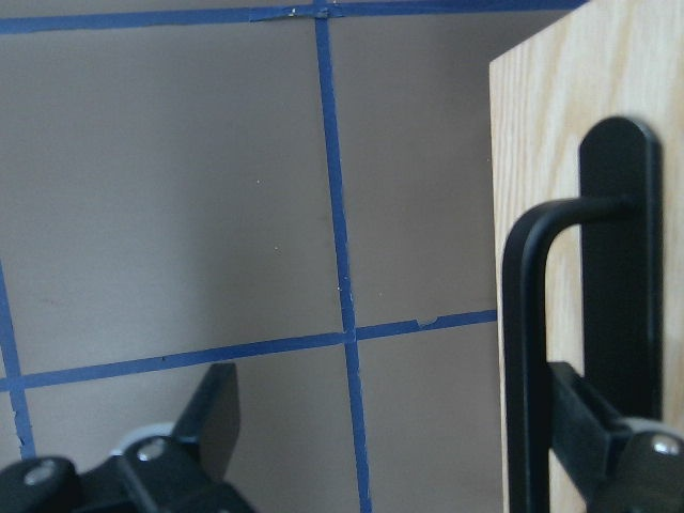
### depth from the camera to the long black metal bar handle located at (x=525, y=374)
Maybe 134 mm.

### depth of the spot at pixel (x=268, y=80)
Maybe 341 mm.

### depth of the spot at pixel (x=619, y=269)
Maybe 164 mm.

